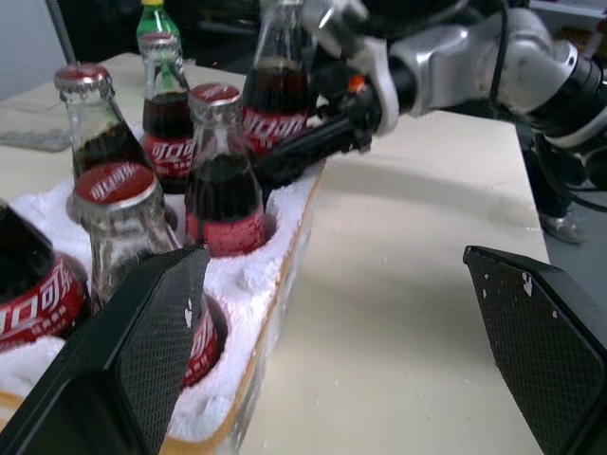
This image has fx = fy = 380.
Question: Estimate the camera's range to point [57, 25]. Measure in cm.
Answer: approximately 83.0 cm

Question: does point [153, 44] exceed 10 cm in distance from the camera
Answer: yes

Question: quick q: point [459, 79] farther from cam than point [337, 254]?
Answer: no

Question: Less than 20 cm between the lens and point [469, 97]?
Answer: no

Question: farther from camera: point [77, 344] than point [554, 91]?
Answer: no

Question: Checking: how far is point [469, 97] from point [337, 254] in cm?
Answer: approximately 17.6 cm

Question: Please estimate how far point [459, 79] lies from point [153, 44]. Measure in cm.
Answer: approximately 22.9 cm

